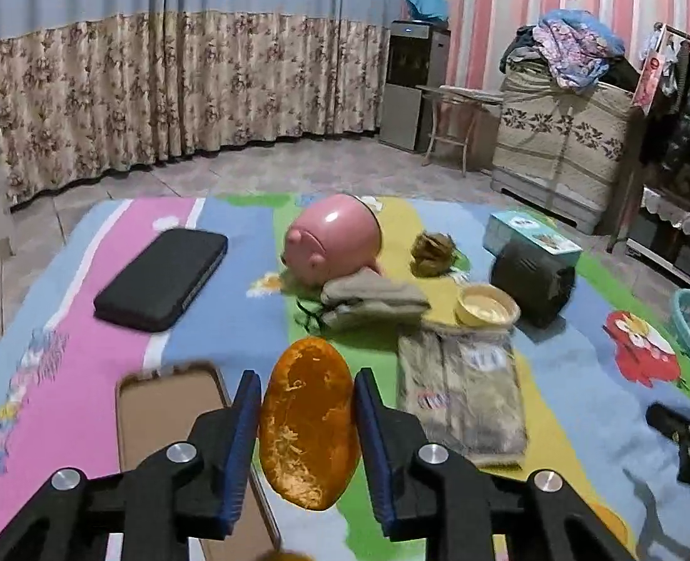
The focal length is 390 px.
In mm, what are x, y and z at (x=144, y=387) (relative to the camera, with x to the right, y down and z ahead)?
(-134, 73, 228)

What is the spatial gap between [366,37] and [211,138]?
4.759ft

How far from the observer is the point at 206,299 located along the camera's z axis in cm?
32.3

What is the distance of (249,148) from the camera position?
2.53 m

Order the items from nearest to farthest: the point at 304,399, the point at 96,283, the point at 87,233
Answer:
the point at 304,399, the point at 96,283, the point at 87,233

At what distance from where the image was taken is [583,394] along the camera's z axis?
0.27m

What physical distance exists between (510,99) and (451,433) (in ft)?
7.59

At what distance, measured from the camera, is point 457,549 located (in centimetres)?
4.8

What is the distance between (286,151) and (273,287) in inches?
91.51

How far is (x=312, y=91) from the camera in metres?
2.59

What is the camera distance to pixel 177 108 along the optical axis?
6.544ft

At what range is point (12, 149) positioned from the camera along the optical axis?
1348mm

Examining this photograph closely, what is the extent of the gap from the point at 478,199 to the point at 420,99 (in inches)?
40.19

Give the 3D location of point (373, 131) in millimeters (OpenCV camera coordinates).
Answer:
(258, -1266, 3124)

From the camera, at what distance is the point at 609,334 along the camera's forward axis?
1.124 feet

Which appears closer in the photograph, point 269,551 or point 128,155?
point 269,551

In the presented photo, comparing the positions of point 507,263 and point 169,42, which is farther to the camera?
point 169,42

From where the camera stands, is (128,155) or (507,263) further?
(128,155)

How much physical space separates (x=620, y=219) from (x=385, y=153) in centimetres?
167.7

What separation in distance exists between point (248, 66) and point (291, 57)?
33.7cm

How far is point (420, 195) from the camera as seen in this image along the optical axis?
2.04 meters

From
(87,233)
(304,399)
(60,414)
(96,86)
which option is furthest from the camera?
(96,86)

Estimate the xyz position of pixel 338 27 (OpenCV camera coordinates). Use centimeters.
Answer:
(0.0, -184.9, 239.6)
